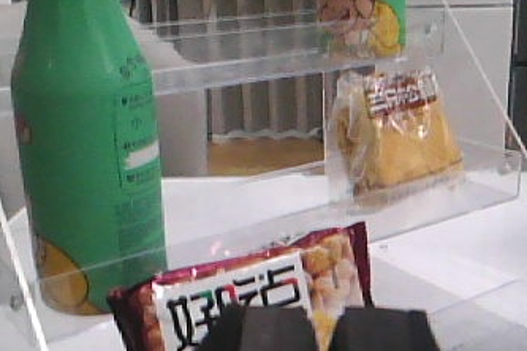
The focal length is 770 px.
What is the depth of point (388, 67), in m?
0.56
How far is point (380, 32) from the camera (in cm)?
54.4
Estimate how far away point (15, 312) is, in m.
0.37
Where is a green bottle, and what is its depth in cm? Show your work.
Position in the image: (83, 101)
Endpoints: (11, 94), (150, 80)
Size in the image = sqrt((150 - 11)^2 + (94 - 80)^2) = 140 px
True size: about 6.3 cm
Distance from the camera = focal length * true size / size in the image = 770 * 6.3 / 140 = 34.6 cm
